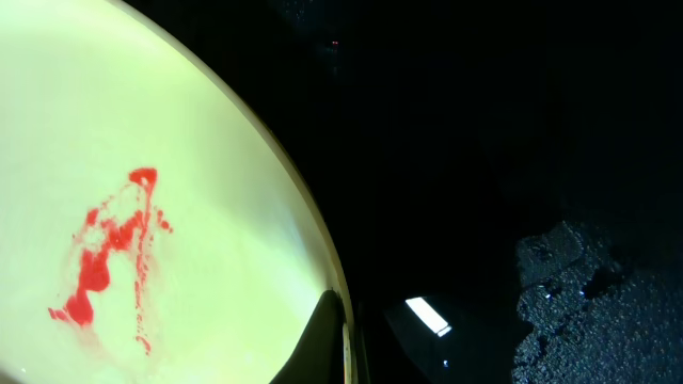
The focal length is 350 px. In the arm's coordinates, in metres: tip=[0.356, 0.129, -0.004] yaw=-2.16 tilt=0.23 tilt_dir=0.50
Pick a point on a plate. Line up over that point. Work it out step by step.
Plate: at (127, 213)
Where the gripper would land: (342, 304)
Gap right in the picture ≈ -0.066 m
Gap up in the picture ≈ 0.023 m
Picture right, in the arm's axes = (cos(yaw), sin(yaw)) = (cos(-2.16), sin(-2.16)) = (-0.556, -0.831)
Picture up, in the arm's axes = (-sin(yaw), cos(yaw)) = (0.831, -0.556)
Move = gap right × picture right + gap up × picture up = -0.066 × (-0.556, -0.831) + 0.023 × (0.831, -0.556) = (0.056, 0.042) m
New position = tip + move = (0.356, 0.129) + (0.056, 0.042) = (0.412, 0.171) m
Distance to move = √(0.056² + 0.042²) = 0.070 m
Lined up to begin with (within 0.02 m)? 0.070 ≥ 0.02, so no
